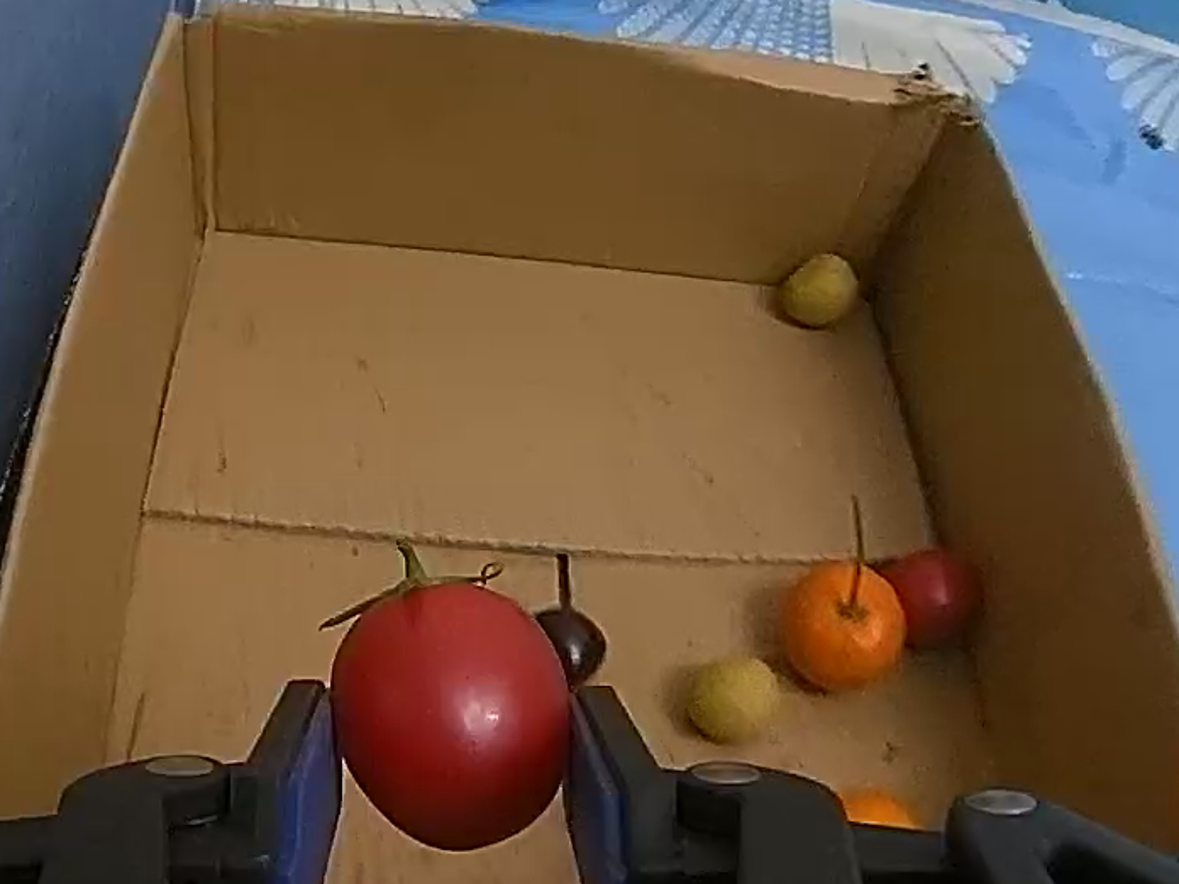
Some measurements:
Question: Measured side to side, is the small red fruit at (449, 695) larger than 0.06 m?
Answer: nope

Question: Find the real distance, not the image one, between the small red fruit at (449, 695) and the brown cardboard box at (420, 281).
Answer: 0.338 m

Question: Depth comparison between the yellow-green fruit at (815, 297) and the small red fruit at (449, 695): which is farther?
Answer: the yellow-green fruit

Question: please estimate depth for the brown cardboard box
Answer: 0.465 m

